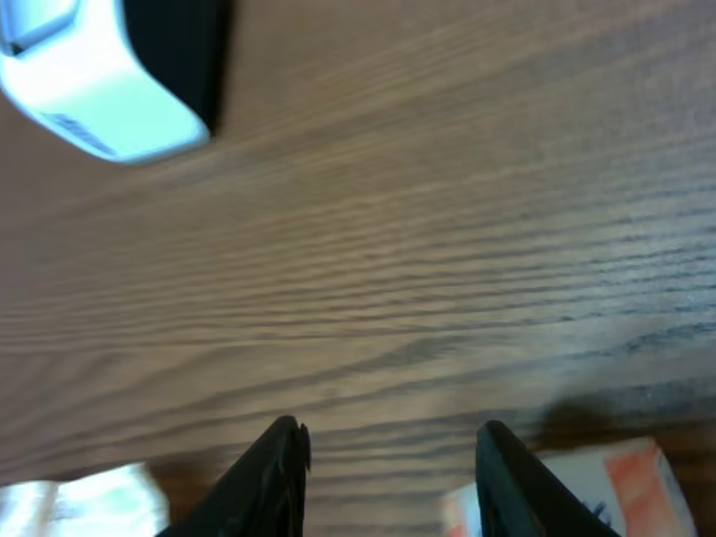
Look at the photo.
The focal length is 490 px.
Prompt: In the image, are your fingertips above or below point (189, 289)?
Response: below

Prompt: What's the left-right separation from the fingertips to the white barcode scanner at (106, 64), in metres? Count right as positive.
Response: -0.123

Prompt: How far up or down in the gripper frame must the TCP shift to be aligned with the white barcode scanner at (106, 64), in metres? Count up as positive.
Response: 0.065

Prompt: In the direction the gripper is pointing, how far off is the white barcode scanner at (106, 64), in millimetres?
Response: 142

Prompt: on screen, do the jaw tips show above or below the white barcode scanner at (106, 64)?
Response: below

